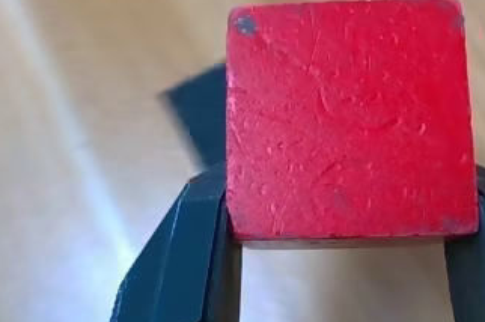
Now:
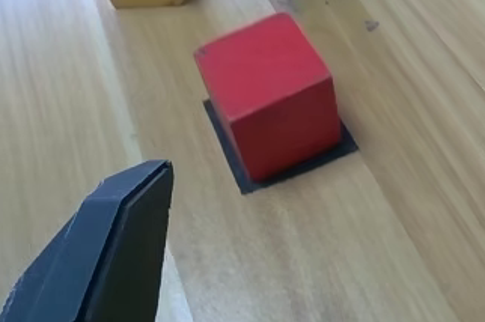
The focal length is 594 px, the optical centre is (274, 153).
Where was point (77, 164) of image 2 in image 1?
[22, 190]
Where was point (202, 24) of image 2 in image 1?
out of view
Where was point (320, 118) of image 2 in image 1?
hidden
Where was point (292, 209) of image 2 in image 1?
hidden
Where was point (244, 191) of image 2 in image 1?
hidden
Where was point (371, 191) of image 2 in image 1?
hidden
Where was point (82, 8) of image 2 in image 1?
out of view
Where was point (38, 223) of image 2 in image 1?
out of view
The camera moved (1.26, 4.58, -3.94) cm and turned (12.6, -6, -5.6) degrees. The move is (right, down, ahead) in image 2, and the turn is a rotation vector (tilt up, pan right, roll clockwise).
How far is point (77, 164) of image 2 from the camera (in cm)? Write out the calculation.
Same point in image 1: (22, 190)
Lens distortion: small
Corrected for the turn = (22, 190) rotated by (-12.6, 6, 5.6) degrees = (77, 299)
Parallax in y = 299 − 164 = 135 px
Pixels from centre = 299 − 153 = 146 px
Depth = (focal length × move down − pixels from centre × move ahead) / parallax = (594 × 4.58 − 146 × (-3.94)) / 135 = (2720.52 − (-575.24)) / 135 = 3295.76 / 135 = 24.4 cm
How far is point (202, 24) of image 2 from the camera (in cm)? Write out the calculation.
Same point in image 1: out of view, so can't triangulate
Depth ≈ 28.5 cm
